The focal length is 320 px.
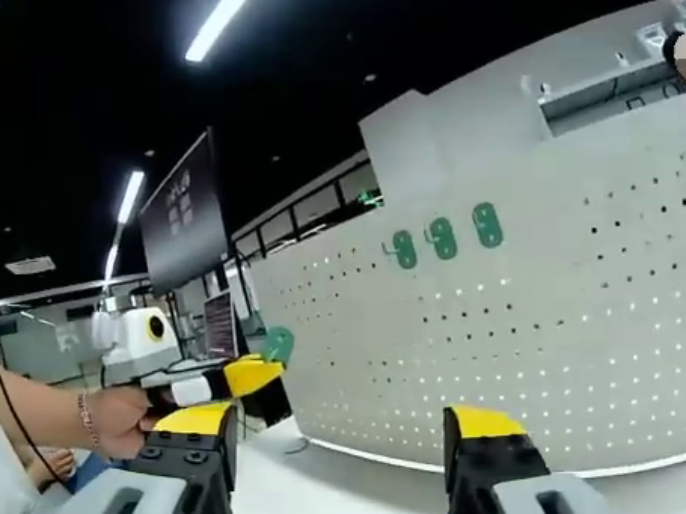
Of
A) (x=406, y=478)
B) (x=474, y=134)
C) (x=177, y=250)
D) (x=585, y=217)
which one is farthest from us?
(x=474, y=134)

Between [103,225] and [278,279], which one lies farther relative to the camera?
[103,225]

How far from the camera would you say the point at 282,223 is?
5.01m

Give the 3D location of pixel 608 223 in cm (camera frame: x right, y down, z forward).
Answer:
(23.6, -3.0, 21.0)

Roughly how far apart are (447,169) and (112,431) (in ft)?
9.51

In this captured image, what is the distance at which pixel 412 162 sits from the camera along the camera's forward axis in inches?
111.37

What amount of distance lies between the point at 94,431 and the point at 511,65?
10.519 ft

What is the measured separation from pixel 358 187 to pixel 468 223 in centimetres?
379.5

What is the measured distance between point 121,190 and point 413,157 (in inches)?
127.28

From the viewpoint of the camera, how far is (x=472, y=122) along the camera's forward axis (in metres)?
2.52

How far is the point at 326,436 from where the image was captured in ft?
1.71

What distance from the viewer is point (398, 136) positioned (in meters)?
2.88

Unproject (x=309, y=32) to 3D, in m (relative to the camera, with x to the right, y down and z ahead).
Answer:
(-0.232, -1.651, 1.912)

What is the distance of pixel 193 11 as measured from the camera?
139.5 cm

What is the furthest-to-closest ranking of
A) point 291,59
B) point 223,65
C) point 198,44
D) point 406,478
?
1. point 291,59
2. point 223,65
3. point 198,44
4. point 406,478

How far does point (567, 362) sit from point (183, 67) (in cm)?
260.4

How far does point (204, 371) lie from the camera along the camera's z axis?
23.7 cm

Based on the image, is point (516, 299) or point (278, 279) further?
point (278, 279)

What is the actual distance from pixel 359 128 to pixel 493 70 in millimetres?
1530

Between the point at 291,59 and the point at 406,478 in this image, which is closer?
the point at 406,478

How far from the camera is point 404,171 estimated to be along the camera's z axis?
9.467ft

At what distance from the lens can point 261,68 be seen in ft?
7.10

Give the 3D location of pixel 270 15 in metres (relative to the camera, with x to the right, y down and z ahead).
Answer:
(-0.477, -1.637, 1.665)
